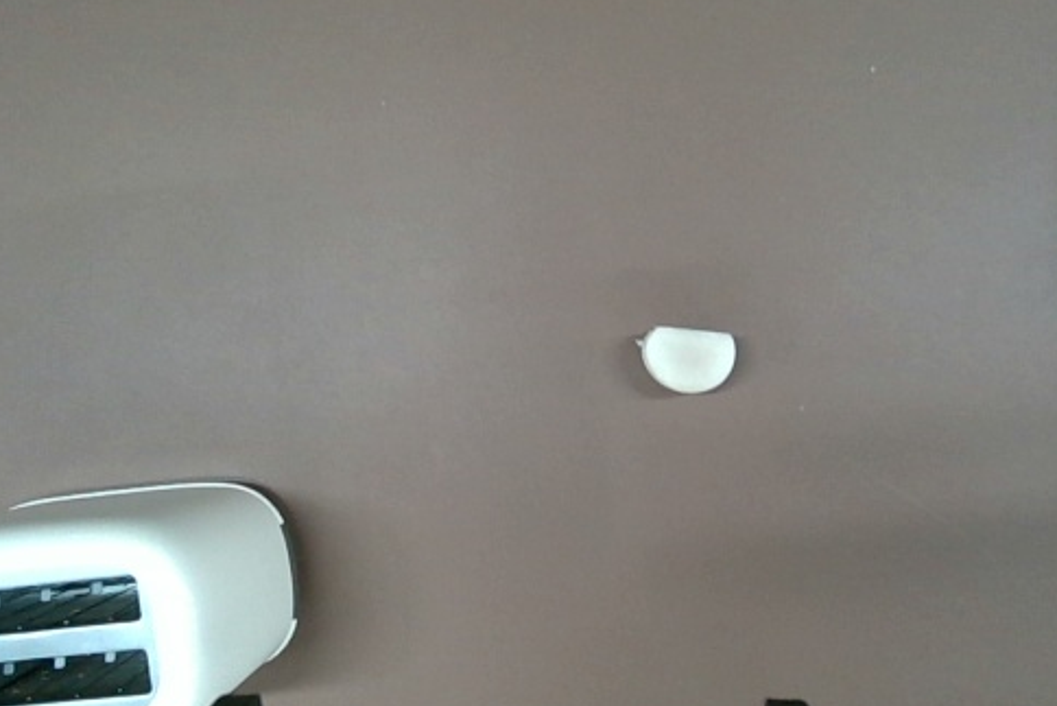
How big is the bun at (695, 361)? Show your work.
Physical size ≈ 6.3 cm
Opposite edges: (641, 357), (732, 365)
Apparent size = √((732 - 641)² + (365 - 357)²) = 91 px
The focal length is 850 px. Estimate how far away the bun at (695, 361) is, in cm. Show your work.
Depth = focal length × physical size / apparent size = 850 × 6.3 / 91 = 58.8 cm
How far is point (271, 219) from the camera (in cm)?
60.1
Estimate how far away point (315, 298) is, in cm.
60.4
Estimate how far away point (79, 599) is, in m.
0.482
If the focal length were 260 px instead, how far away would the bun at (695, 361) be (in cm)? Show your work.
Depth = focal length × physical size / apparent size = 260 × 6.3 / 91 = 18.0 cm
